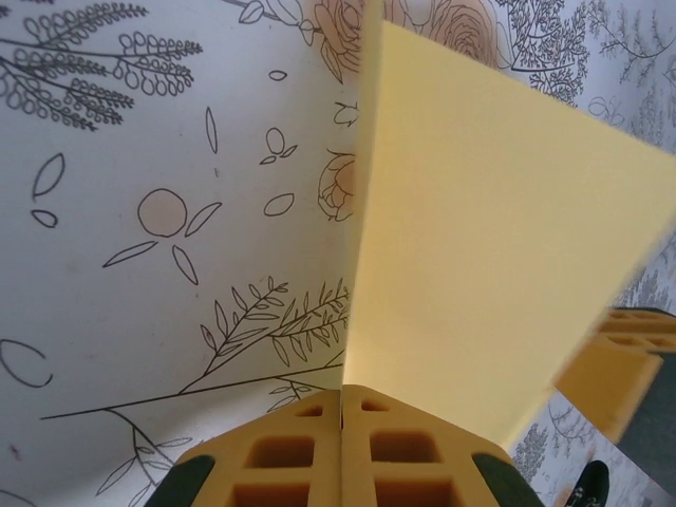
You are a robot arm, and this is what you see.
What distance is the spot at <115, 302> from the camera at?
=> 7.7 cm
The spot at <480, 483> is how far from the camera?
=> 5.5 cm
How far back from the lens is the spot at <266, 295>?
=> 9.8 cm
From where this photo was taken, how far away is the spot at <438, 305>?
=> 11.4 cm
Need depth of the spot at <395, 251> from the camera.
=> 11.1 cm
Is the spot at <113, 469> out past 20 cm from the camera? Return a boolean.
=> false
